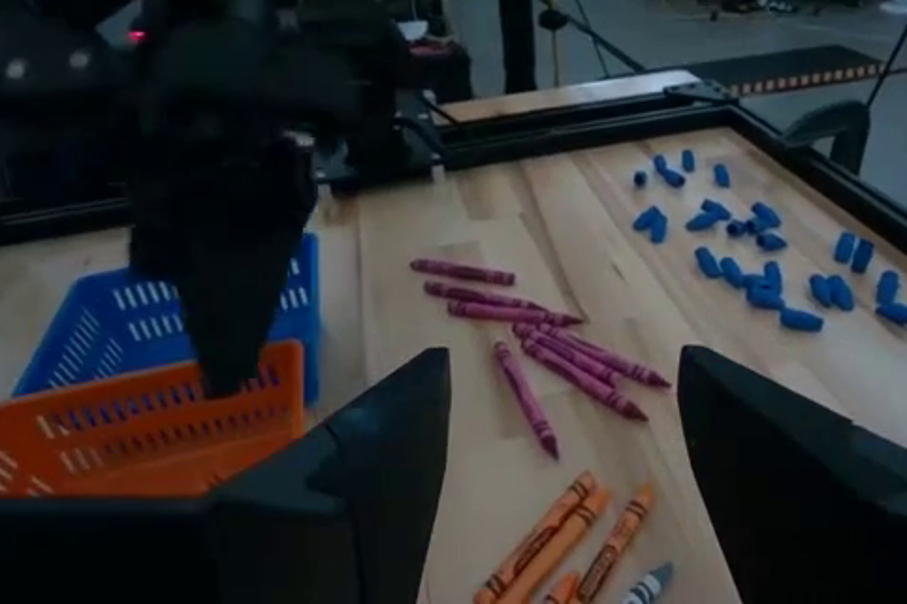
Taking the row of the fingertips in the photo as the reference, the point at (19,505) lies below it.
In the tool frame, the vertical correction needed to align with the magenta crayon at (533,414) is 0.140 metres down.
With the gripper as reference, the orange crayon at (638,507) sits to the right.
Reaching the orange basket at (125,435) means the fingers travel 0.212 metres left, 0.140 metres down and 0.171 metres forward.
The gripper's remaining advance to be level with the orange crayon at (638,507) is 0.133 metres.
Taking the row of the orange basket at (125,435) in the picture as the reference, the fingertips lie above it.
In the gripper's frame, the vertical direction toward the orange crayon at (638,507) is down.
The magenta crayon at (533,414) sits 0.238 metres from the gripper's fingertips.
